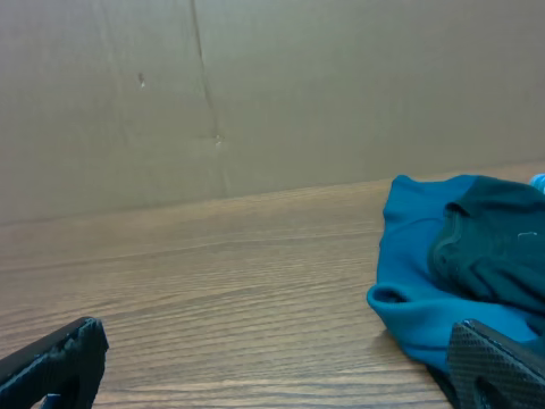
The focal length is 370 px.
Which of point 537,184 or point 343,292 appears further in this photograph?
point 537,184

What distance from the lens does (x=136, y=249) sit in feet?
1.726

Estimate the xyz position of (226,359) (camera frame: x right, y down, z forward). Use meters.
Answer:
(-0.040, 0.136, 0.324)

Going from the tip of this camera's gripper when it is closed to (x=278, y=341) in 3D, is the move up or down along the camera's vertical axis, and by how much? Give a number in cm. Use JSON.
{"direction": "down", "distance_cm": 9.0}

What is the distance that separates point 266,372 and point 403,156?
1.451ft

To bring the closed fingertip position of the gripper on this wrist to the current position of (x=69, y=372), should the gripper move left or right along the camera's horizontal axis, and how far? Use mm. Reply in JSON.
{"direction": "left", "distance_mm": 45}

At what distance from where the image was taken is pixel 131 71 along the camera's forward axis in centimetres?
57.1

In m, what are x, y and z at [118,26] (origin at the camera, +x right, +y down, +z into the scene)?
(-0.229, -0.265, 0.546)

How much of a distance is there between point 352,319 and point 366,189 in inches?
11.76

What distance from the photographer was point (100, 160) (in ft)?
2.067

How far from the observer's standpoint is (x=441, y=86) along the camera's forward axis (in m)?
0.572

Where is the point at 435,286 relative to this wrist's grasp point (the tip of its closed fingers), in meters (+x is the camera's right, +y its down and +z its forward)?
(0.148, 0.041, 0.240)

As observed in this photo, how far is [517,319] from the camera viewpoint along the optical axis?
26.4 centimetres

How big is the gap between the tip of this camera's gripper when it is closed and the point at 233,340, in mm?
268

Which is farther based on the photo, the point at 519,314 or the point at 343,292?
the point at 343,292

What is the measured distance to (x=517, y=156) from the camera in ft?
2.011

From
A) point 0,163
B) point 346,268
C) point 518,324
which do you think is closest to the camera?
point 518,324

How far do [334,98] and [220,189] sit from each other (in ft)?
0.802

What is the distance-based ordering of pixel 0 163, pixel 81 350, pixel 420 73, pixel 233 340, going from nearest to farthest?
pixel 81 350 < pixel 233 340 < pixel 420 73 < pixel 0 163

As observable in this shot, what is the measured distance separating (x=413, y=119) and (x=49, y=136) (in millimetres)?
602

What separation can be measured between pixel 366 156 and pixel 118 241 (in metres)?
0.417

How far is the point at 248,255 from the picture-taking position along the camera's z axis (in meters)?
0.473

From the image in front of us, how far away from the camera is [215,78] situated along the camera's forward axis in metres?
0.574

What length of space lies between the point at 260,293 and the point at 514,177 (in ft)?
1.466

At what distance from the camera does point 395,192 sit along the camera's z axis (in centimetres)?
53.7

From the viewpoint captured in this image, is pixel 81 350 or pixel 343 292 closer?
pixel 81 350

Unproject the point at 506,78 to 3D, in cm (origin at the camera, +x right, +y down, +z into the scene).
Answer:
(36.5, -19.5, 56.5)
